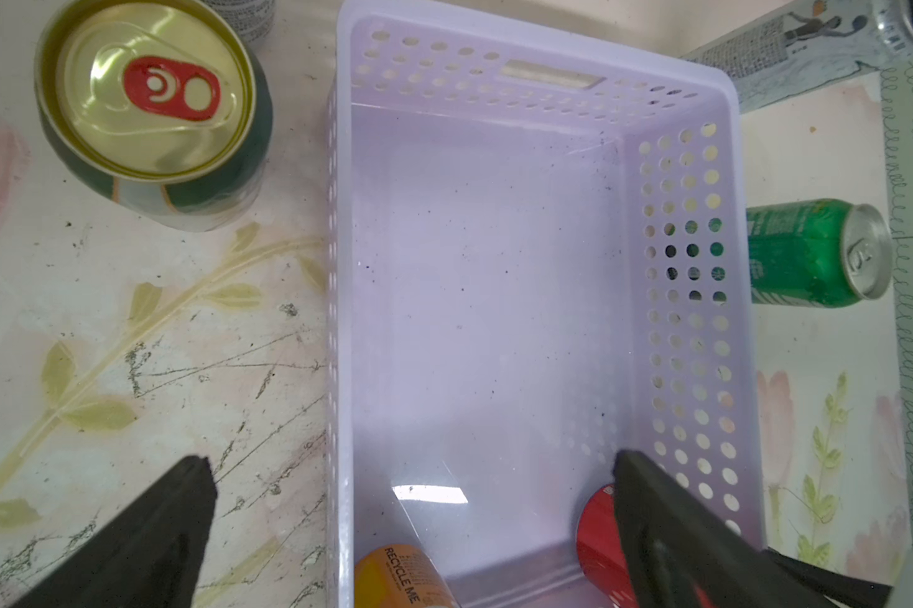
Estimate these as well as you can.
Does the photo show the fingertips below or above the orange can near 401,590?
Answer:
In the photo, the fingertips are above the orange can near 401,590.
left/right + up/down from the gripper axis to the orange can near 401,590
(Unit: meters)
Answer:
It's 0.005 m left and 0.147 m down.
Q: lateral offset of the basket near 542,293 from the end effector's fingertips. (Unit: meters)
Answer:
Roughly 0.093 m right.
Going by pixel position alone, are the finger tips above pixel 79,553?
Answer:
Yes.
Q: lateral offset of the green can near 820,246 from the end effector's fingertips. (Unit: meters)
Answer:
Roughly 0.244 m right.
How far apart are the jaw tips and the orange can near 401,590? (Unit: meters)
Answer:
0.155 m away.
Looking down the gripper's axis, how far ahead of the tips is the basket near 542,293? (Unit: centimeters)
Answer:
18.9 cm from the fingertips.
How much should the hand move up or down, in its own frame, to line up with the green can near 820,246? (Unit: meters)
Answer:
Shift 0.028 m down.
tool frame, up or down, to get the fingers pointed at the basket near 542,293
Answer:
The gripper should go down.
